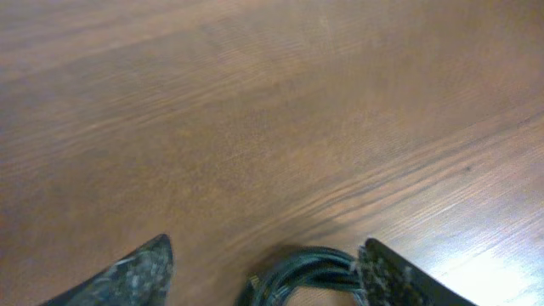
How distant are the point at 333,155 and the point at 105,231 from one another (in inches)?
8.38

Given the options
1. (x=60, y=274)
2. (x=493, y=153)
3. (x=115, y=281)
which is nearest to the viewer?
(x=115, y=281)

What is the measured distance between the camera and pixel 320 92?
0.982ft

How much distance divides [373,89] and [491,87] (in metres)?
0.148

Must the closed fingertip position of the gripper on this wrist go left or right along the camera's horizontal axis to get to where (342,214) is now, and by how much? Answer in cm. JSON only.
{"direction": "right", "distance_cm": 6.4}

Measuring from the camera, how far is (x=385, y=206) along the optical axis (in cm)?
25.5

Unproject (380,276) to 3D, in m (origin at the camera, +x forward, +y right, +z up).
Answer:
(0.083, 0.032, -0.037)

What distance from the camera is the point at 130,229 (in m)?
0.230

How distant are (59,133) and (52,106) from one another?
32 millimetres

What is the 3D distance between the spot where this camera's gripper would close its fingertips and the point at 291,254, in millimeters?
147

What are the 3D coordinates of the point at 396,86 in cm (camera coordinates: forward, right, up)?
(31.1, 14.0, 7.6)

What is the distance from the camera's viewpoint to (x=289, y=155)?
0.268 metres

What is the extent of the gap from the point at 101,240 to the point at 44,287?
0.049 metres

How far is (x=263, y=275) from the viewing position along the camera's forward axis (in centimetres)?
22.4

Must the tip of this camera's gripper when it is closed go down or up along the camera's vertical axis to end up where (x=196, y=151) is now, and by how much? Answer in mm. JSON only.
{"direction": "up", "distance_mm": 35}

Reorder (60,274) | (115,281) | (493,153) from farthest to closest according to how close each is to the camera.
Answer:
(493,153), (60,274), (115,281)

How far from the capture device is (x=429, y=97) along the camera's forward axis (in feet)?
1.014

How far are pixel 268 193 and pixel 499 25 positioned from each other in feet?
1.269

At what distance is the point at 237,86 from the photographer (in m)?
0.294

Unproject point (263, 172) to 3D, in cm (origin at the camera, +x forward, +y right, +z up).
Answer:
(25.9, -0.9, -1.7)

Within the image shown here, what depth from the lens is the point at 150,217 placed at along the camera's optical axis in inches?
9.26

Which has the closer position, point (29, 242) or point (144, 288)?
point (144, 288)

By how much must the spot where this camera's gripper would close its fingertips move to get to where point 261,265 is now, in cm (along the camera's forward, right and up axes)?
(13.2, -0.8, -5.9)

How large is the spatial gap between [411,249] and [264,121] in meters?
0.179

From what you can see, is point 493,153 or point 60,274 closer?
point 60,274

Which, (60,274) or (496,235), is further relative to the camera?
(496,235)

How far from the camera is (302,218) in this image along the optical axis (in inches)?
9.65
